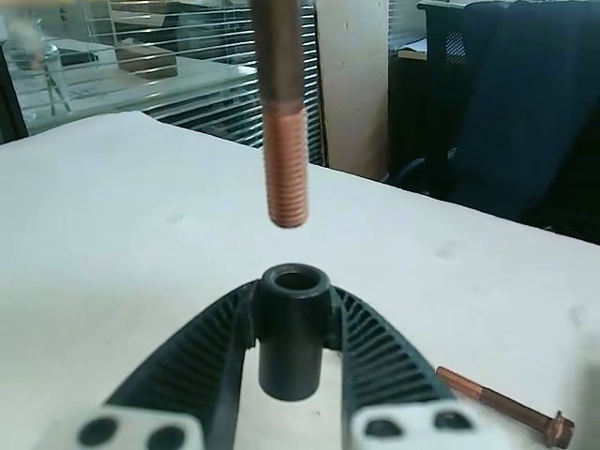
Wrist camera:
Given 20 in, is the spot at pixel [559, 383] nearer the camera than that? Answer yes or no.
Yes
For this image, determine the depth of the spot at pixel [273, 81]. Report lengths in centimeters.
8.8 cm
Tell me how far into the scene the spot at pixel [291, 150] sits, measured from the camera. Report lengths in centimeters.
9.8 cm
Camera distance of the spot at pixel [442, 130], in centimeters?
60.1 cm
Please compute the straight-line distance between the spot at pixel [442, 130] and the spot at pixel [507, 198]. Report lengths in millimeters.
165 mm
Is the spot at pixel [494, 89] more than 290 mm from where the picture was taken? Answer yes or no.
Yes
